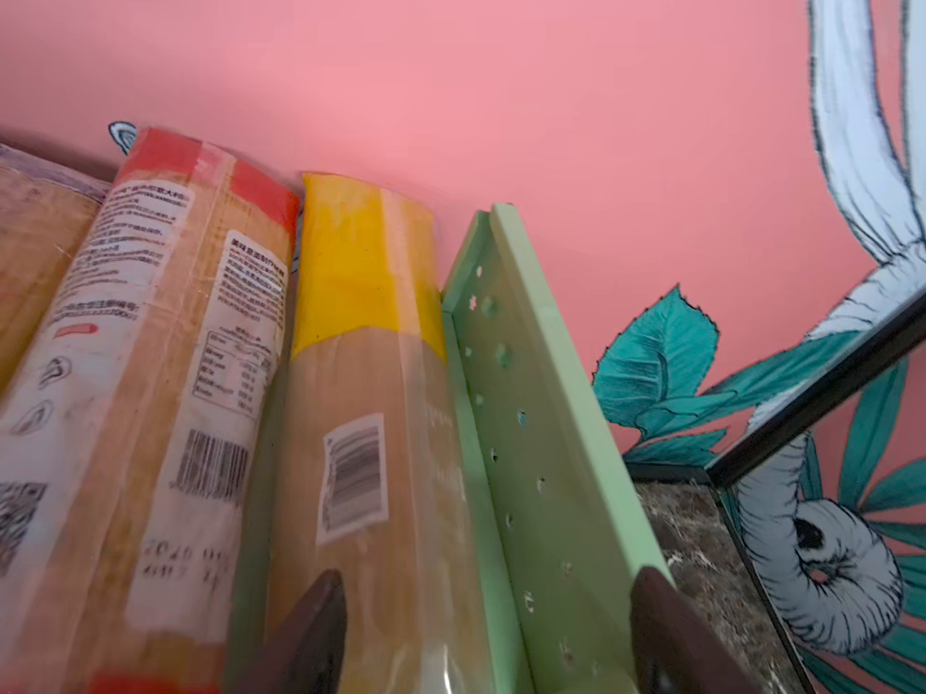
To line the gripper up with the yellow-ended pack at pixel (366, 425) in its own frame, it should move 4.2 cm to the left and 2.2 cm down.
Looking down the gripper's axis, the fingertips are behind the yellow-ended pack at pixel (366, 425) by 7.9 cm.
